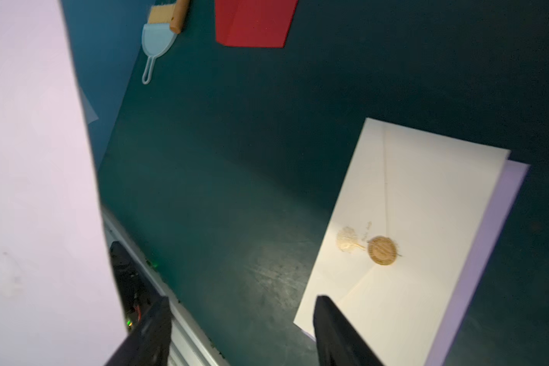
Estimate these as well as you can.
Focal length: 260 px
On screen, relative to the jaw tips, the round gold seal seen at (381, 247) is higher.
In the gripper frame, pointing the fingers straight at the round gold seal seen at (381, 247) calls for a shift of 13.9 cm right and 9.1 cm down.
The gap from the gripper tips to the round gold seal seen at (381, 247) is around 21.2 cm.
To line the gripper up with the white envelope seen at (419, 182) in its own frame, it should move 16.9 cm right and 3.3 cm down.
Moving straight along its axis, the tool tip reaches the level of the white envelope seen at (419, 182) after 15.0 cm.
